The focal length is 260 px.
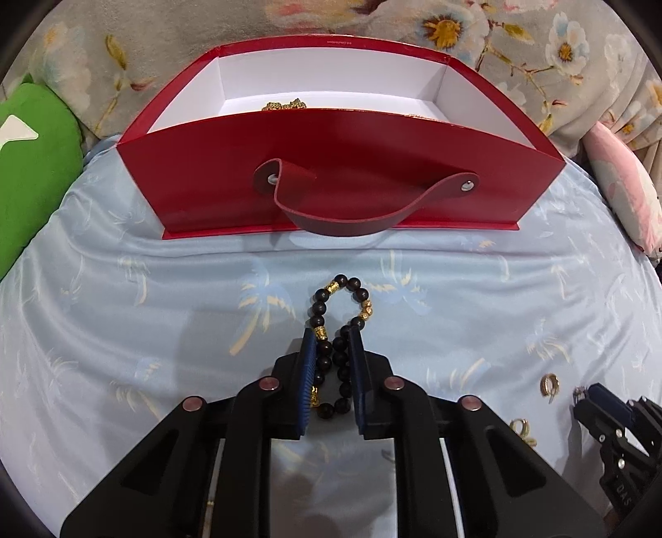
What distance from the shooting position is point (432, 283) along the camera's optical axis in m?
0.158

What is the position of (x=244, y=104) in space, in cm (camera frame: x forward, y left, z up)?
(27.2, 11.5, 21.8)

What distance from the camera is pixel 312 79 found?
27.8 centimetres

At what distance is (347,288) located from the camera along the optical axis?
0.500 feet

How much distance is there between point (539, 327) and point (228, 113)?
39.3 cm

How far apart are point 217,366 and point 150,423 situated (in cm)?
5.5

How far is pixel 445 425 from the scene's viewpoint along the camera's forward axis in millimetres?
61

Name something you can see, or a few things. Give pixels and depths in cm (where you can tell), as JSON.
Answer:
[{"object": "black-and-gold bead bracelet", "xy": [341, 314]}, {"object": "open red box", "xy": [339, 174], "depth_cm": 14.4}]

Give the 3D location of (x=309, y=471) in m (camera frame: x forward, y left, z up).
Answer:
(0.090, 0.010, -0.094)

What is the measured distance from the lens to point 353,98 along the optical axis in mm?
291

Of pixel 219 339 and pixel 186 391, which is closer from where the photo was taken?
pixel 186 391

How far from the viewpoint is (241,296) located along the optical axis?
0.145 m

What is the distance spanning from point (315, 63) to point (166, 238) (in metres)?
0.284

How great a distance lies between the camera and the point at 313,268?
15.9 centimetres

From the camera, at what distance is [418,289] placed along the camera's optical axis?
0.155 metres

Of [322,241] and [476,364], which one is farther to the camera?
[322,241]

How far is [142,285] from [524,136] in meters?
0.352

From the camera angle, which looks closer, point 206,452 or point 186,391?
point 206,452
